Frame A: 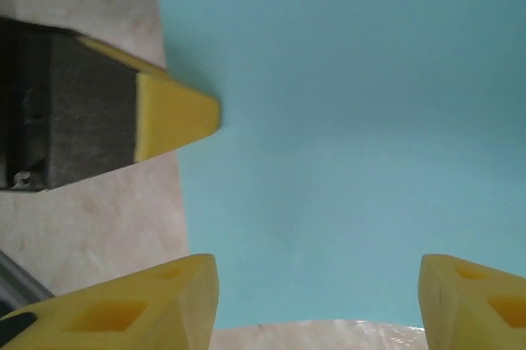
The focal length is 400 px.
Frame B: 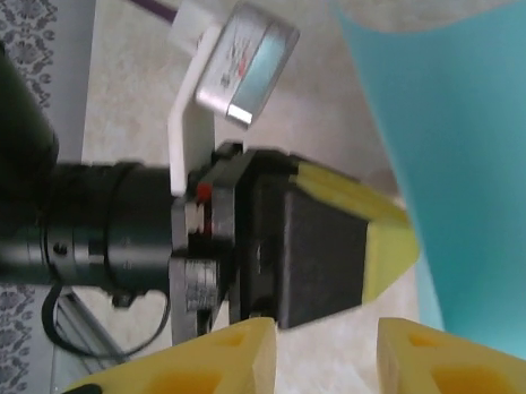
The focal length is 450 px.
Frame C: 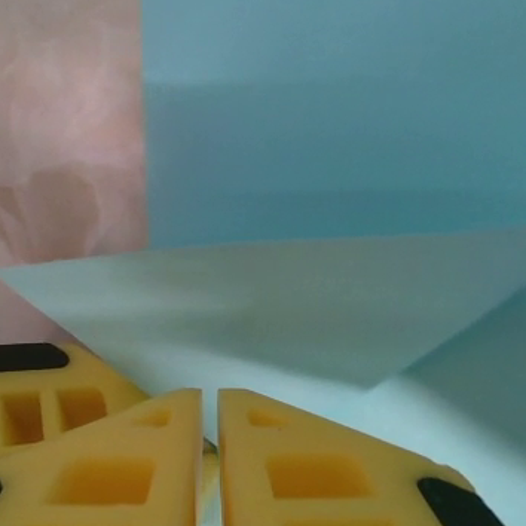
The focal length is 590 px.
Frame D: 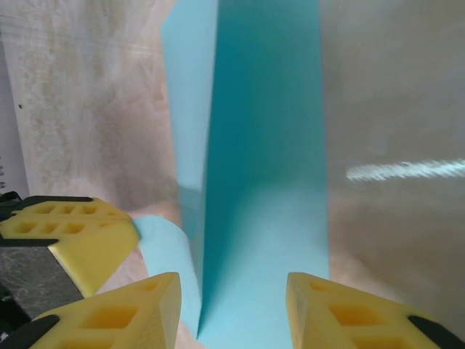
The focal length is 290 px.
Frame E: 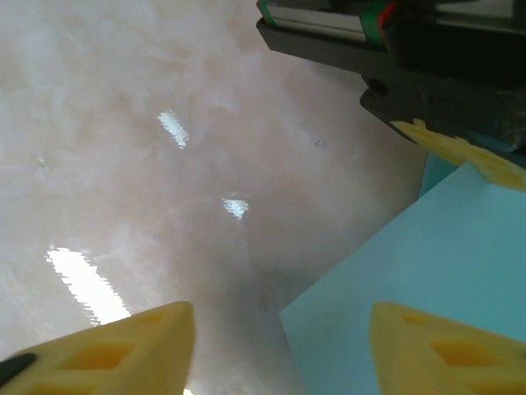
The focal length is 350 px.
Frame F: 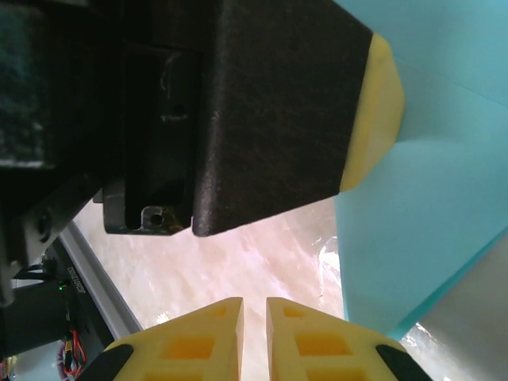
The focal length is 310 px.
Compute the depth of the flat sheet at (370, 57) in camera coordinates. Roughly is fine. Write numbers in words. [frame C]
Ten centimetres.
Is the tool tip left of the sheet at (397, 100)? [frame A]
Yes.
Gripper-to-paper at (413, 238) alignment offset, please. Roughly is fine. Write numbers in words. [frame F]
Right by five centimetres, up by two centimetres.
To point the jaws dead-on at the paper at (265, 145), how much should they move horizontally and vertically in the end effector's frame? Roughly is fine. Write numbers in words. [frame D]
Right by one centimetre, up by three centimetres.
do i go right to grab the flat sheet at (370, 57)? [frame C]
Yes.
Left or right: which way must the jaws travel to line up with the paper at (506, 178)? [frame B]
Right.
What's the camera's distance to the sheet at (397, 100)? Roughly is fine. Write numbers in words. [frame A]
Twenty centimetres.
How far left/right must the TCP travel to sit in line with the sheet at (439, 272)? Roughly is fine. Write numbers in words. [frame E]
Right by six centimetres.
